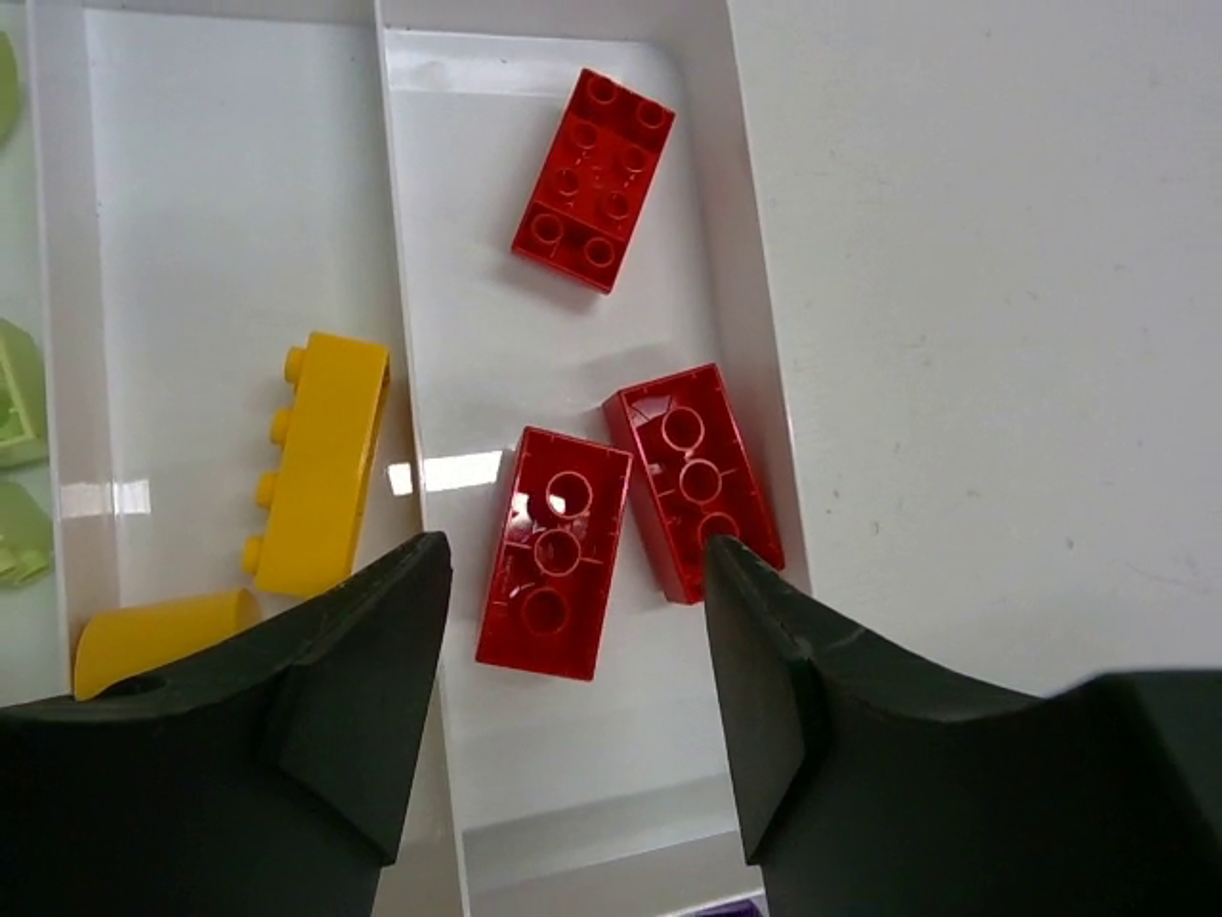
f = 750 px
The 3D distance between the red lego located at (x=604, y=153) and the light green lego located at (x=31, y=430) comes to 0.165 m.
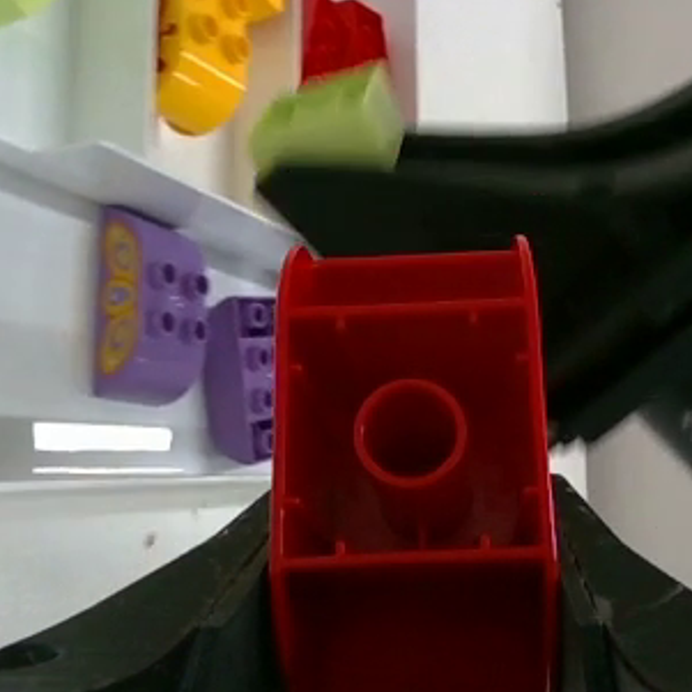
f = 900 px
The 3D distance between the purple brick located at (x=155, y=274) and the red lego located at (x=414, y=573) comes to 0.216 m.
